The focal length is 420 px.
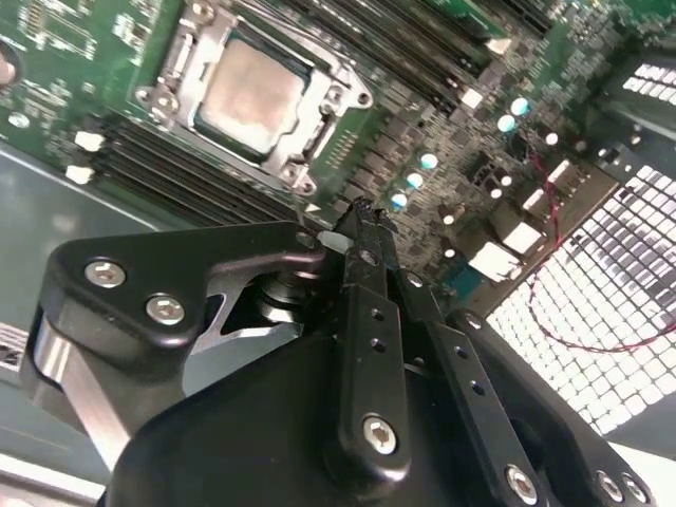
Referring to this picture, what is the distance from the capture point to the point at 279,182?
0.752 feet

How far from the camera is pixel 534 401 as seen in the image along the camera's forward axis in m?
0.094

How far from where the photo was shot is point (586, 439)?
0.085 m

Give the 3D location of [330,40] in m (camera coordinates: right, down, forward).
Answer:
(-0.003, -0.097, 0.193)

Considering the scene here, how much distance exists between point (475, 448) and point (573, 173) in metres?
0.185

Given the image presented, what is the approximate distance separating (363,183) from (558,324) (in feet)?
0.377

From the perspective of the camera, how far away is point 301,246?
0.107 meters

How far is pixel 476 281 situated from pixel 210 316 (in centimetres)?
19.1

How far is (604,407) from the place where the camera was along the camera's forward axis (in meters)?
0.150

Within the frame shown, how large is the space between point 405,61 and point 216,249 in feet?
0.492

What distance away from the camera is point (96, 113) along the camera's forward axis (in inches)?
8.38

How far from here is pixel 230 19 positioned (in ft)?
0.605

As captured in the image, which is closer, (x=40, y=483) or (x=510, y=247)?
(x=40, y=483)

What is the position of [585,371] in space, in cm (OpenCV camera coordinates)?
(9.8, 4.7, 16.3)

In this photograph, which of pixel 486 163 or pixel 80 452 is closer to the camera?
pixel 80 452

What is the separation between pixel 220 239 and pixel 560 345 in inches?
6.13

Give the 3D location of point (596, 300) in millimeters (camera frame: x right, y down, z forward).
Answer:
(109, 21, 174)

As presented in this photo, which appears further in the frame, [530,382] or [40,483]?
[40,483]

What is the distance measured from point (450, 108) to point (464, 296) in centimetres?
11.4

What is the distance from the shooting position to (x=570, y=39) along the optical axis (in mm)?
192

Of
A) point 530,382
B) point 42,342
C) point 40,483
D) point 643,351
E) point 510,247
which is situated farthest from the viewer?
point 510,247

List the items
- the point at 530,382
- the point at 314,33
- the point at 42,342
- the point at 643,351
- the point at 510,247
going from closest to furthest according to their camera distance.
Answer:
the point at 42,342 → the point at 530,382 → the point at 643,351 → the point at 314,33 → the point at 510,247

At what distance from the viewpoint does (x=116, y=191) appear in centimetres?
23.3
